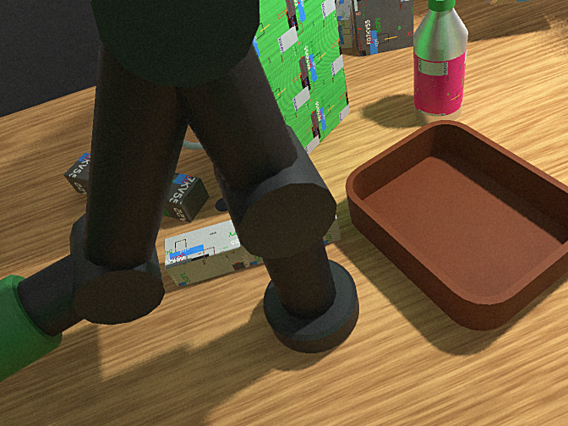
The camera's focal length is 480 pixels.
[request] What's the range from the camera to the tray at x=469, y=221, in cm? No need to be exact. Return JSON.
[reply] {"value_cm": 51}
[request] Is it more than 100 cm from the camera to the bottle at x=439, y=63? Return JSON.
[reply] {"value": false}
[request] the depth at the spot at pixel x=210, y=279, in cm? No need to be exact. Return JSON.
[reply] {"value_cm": 54}
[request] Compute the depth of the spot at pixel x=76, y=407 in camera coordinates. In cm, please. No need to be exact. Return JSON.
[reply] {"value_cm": 47}
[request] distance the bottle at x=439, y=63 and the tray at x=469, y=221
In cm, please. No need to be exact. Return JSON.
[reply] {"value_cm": 19}
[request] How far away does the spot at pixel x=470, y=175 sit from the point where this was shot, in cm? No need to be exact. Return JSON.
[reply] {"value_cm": 55}
